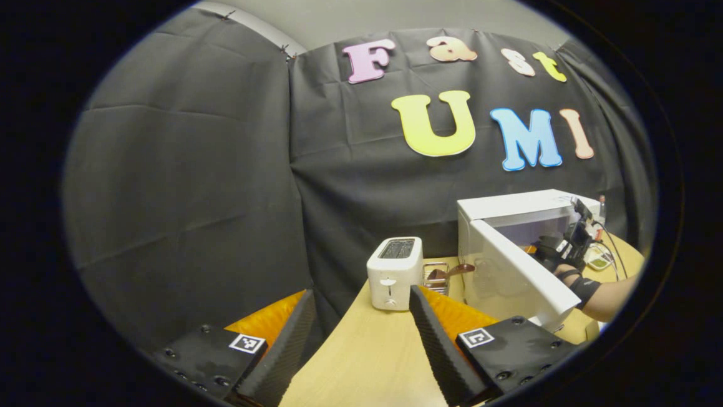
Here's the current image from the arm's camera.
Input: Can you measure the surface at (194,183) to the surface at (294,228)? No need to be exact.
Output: The surface at (194,183) and the surface at (294,228) are 47 centimetres apart.
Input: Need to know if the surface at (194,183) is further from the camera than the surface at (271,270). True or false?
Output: false
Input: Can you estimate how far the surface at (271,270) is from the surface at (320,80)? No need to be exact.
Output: In the real scene, the surface at (320,80) and the surface at (271,270) are separated by 104 centimetres, point to point.
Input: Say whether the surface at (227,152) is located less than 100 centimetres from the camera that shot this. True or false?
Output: true
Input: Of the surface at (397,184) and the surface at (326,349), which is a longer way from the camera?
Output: Between the surface at (397,184) and the surface at (326,349), the object deeper in the scene is the surface at (397,184).
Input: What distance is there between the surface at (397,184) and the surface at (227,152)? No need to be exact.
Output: Taking depth into account, the surface at (397,184) and the surface at (227,152) are 66 centimetres apart.
